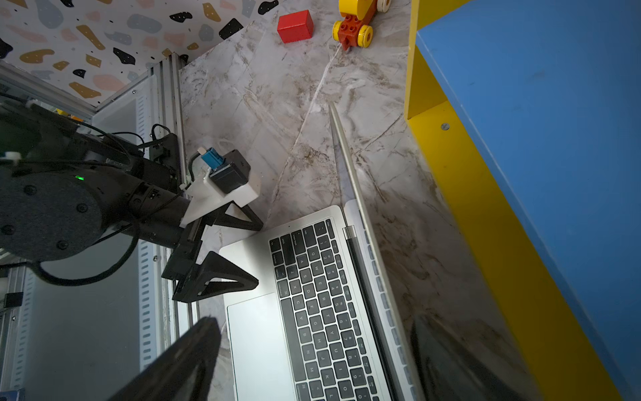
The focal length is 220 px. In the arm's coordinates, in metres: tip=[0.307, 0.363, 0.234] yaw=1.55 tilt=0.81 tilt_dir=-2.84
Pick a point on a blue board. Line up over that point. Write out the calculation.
Blue board: pixel (535, 67)
Spot straight below the gripper: (369, 290)
Gap right in the picture ≈ 0.134 m
Gap up in the picture ≈ 0.146 m
Picture right, in the arm's axes = (cos(yaw), sin(yaw)) = (cos(1.55), sin(1.55)) = (0.021, 1.000)
Picture up, in the arm's axes = (-sin(yaw), cos(yaw)) = (-1.000, 0.021)
Move = gap right · picture right + gap up · picture up = 0.134 · (0.021, 1.000) + 0.146 · (-1.000, 0.021) = (-0.143, 0.137) m
New position = tip + move = (0.307, 0.363) + (-0.143, 0.137) = (0.164, 0.500) m
Distance to move = √((-0.143)² + 0.137²) = 0.198 m
Lined up to begin with (within 0.02 m)? 0.198 ≥ 0.02, so no
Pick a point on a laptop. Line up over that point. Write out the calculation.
Laptop: pixel (319, 343)
Spot straight below the gripper: (369, 290)
Gap right in the picture ≈ -0.068 m
Gap up in the picture ≈ -0.061 m
Picture right, in the arm's axes = (cos(yaw), sin(yaw)) = (cos(1.55), sin(1.55)) = (0.021, 1.000)
Picture up, in the arm's axes = (-sin(yaw), cos(yaw)) = (-1.000, 0.021)
Move = gap right · picture right + gap up · picture up = -0.068 · (0.021, 1.000) + (-0.061) · (-1.000, 0.021) = (0.060, -0.069) m
New position = tip + move = (0.307, 0.363) + (0.060, -0.069) = (0.367, 0.294) m
Distance to move = √(0.060² + (-0.069)²) = 0.091 m
Lined up to begin with (within 0.02 m)? 0.091 ≥ 0.02, so no
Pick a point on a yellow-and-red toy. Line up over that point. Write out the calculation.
Yellow-and-red toy: pixel (352, 32)
Spot straight below the gripper: (369, 290)
Gap right in the picture ≈ 0.000 m
Gap up in the picture ≈ 0.353 m
Picture right, in the arm's axes = (cos(yaw), sin(yaw)) = (cos(1.55), sin(1.55)) = (0.021, 1.000)
Picture up, in the arm's axes = (-sin(yaw), cos(yaw)) = (-1.000, 0.021)
Move = gap right · picture right + gap up · picture up = 0.000 · (0.021, 1.000) + 0.353 · (-1.000, 0.021) = (-0.353, 0.007) m
New position = tip + move = (0.307, 0.363) + (-0.353, 0.007) = (-0.046, 0.370) m
Distance to move = √((-0.353)² + 0.007²) = 0.353 m
Lined up to begin with (within 0.02 m)? 0.353 ≥ 0.02, so no
